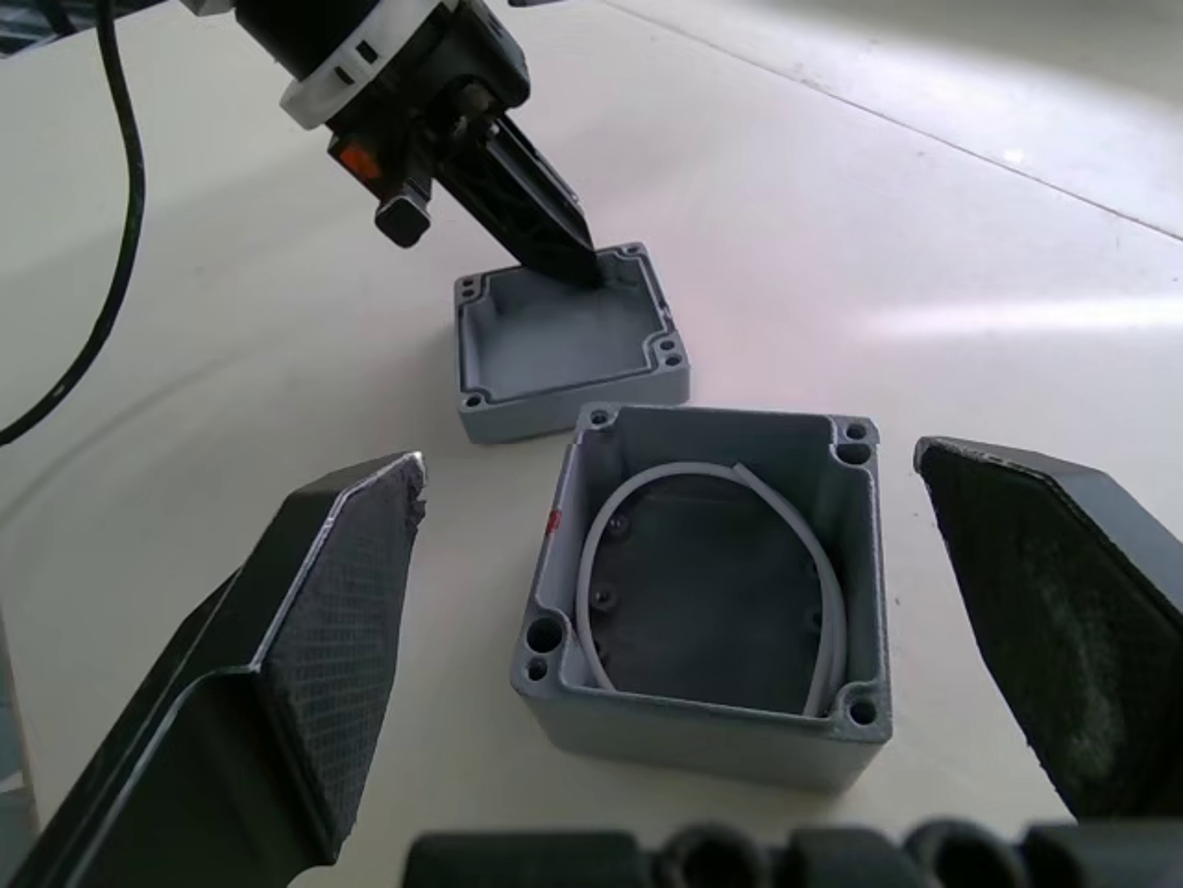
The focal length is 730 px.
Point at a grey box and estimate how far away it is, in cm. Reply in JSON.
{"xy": [705, 629], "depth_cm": 18.0}
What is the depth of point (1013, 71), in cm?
34.9
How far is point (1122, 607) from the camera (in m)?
0.064
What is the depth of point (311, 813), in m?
0.067
